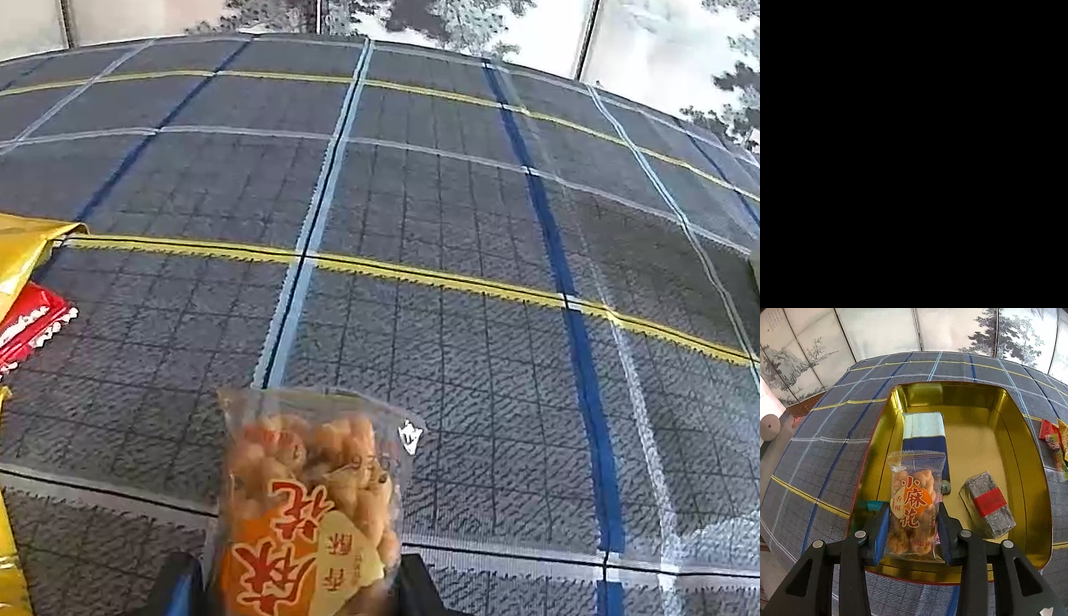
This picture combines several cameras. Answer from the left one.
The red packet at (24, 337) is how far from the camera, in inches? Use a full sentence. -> The depth of the red packet at (24, 337) is 5.8 in.
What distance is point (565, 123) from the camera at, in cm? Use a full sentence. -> Relative to the camera, point (565, 123) sits at a depth of 36.6 cm.
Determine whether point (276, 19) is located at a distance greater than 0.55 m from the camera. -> yes
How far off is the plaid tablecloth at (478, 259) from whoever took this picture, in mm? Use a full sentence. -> The camera is separated from the plaid tablecloth at (478, 259) by 216 mm.
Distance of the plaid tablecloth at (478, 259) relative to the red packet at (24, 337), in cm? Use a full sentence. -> The segment joining the red packet at (24, 337) and the plaid tablecloth at (478, 259) has a length of 17.1 cm.
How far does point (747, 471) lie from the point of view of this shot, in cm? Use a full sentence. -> Along the camera's viewing axis, point (747, 471) is 15.7 cm out.
